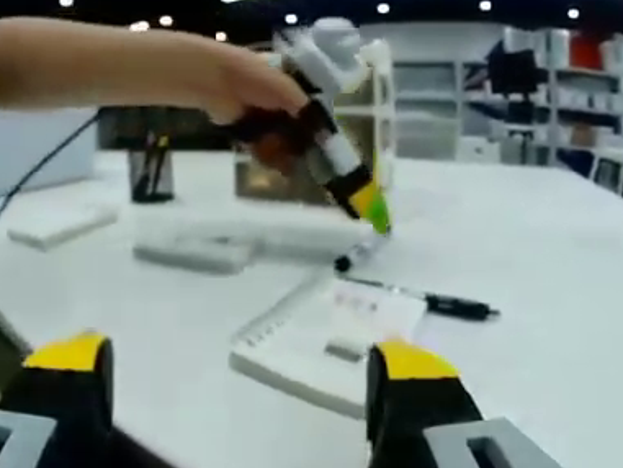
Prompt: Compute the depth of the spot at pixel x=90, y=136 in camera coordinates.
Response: approx. 77.2 centimeters

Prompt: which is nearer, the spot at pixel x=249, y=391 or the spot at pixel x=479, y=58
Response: the spot at pixel x=249, y=391

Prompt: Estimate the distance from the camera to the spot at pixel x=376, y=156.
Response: approx. 45.4 centimeters

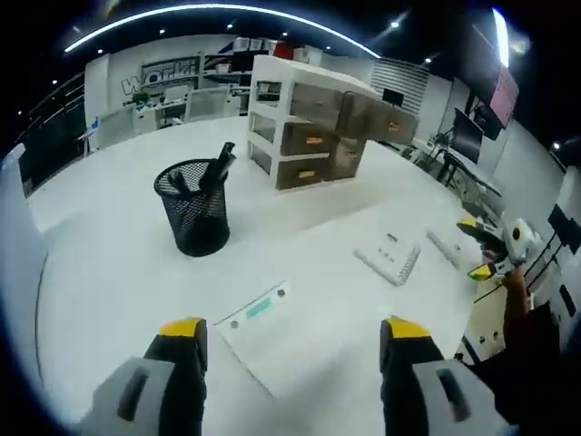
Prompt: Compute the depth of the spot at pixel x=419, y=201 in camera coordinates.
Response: approx. 45.2 centimeters

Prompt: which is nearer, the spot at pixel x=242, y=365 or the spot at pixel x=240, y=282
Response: the spot at pixel x=242, y=365

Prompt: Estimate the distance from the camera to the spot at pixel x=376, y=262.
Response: approx. 25.2 centimeters

